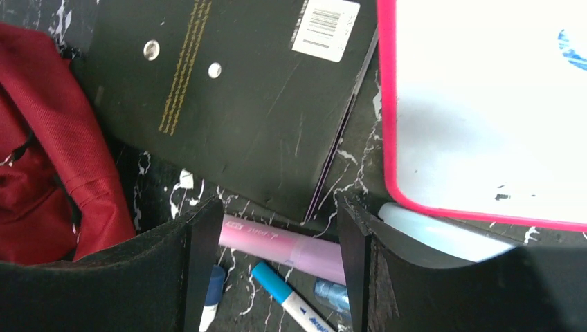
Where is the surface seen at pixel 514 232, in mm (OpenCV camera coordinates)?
(115, 33, 154)

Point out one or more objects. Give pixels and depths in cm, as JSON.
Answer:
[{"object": "blue pen", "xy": [284, 294], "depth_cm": 20.2}, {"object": "smooth pink marker", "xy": [277, 246], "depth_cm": 19.2}]

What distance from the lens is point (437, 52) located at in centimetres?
10.2

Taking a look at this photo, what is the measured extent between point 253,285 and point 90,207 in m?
0.124

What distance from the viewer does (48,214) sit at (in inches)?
8.44

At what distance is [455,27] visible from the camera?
0.309ft

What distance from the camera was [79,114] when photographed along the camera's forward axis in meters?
0.218

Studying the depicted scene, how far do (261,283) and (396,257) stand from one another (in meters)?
0.155

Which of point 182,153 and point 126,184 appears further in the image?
point 126,184

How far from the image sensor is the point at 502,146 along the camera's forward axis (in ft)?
0.392

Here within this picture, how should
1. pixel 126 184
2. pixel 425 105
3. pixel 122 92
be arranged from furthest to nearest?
pixel 126 184
pixel 122 92
pixel 425 105

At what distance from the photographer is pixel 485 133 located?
4.63 inches

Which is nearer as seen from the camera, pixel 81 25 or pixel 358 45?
pixel 358 45

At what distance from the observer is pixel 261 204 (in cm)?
19.9

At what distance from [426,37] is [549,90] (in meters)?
0.045

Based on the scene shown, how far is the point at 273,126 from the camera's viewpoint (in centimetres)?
19.3

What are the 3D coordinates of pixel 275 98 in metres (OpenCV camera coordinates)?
(-0.012, -0.045, 0.191)

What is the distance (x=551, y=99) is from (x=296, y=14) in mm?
140
